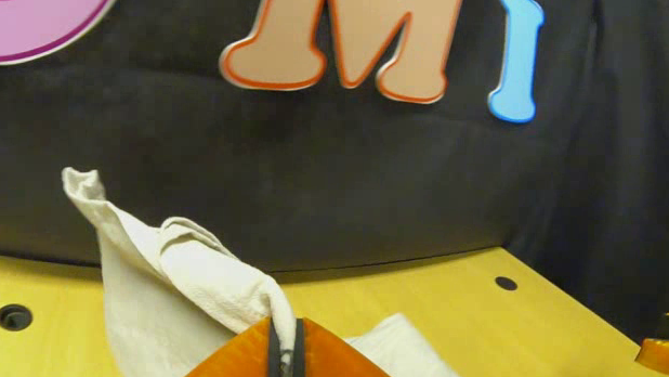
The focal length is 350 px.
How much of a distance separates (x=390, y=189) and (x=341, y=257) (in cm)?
13.7

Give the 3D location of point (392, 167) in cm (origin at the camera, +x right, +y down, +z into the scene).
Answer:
(7.1, -2.9, 42.0)

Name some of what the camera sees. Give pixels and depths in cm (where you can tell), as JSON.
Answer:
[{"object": "off-white trousers", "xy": [164, 272]}, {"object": "yellow wooden table", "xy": [553, 359], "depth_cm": 38.0}]

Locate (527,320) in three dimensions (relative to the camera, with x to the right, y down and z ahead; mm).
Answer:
(328, 249, 475)

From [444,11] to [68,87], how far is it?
1.271 ft

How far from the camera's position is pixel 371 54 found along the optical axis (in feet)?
1.042

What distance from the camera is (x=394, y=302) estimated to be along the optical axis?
489 millimetres

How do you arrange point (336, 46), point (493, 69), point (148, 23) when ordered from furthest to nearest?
1. point (493, 69)
2. point (336, 46)
3. point (148, 23)

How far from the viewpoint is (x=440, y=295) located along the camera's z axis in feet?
1.714

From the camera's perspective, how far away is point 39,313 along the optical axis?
284 millimetres

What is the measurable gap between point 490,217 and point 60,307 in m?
0.697

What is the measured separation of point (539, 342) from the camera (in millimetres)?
418

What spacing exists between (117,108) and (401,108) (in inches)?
11.54

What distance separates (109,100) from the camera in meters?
0.250

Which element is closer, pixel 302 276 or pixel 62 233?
pixel 62 233

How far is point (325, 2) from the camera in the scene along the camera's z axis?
0.268 metres

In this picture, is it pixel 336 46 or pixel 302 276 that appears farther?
pixel 302 276

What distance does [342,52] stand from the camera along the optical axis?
0.304 m
